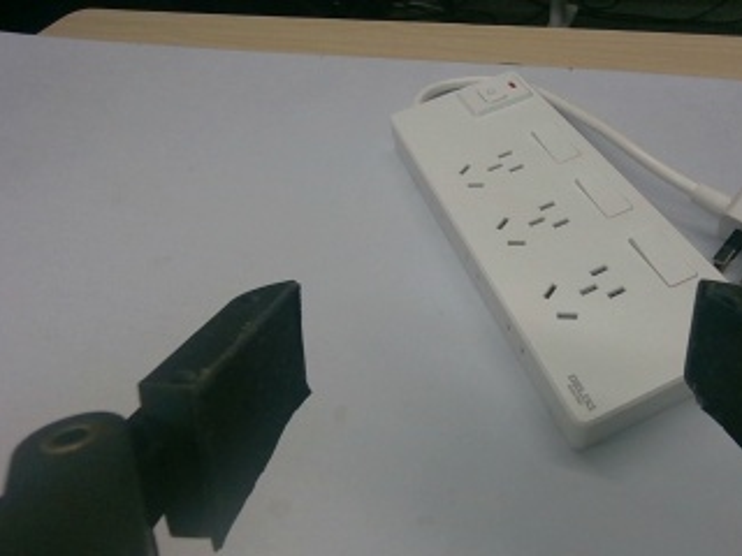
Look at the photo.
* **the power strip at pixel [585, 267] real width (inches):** 3
